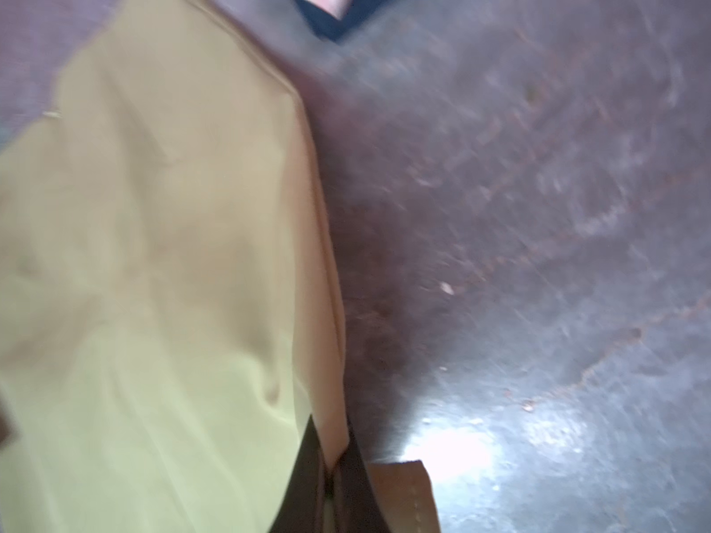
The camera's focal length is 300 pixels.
The actual distance between pixel (9, 50) and pixel (620, 336) is close to 52.5 centimetres.
The distance from the camera to pixel (76, 219) comes out to 21.0 centimetres.
The distance from the camera to pixel (620, 336) is 15.0 centimetres.
By my estimate, pixel (9, 50) is 25.5 centimetres from the camera.
The distance from the camera to pixel (555, 182) is 15.5 centimetres.
From the viewpoint of this photo, pixel (67, 241) is 21.1 centimetres away.
From the lens, pixel (458, 379) is about 16.6 centimetres away.
